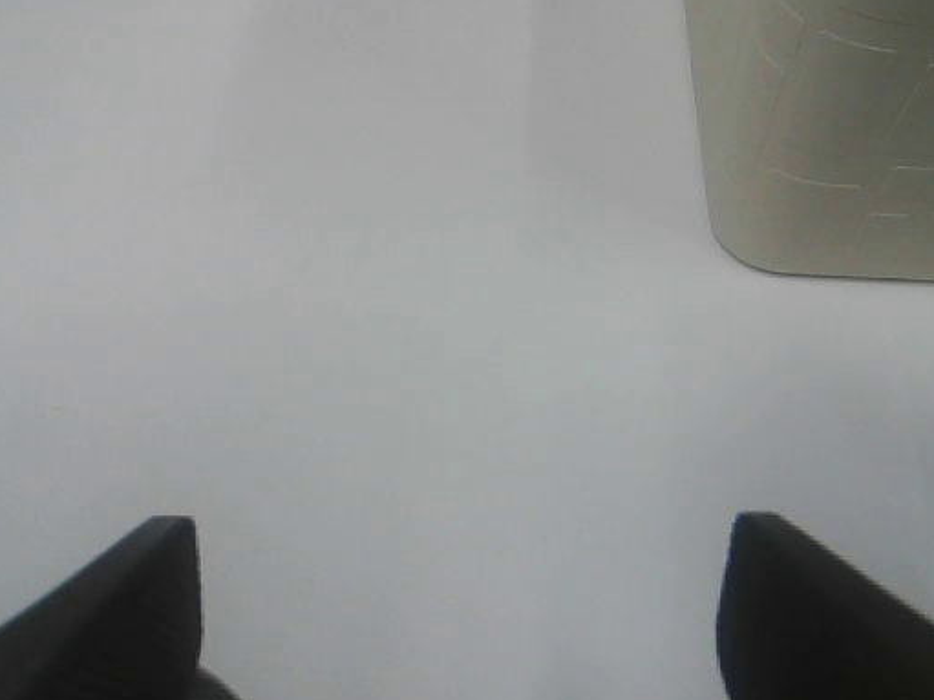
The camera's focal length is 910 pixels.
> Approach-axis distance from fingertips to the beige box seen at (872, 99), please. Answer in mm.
239 millimetres
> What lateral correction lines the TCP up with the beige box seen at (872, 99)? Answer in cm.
right by 15.5 centimetres
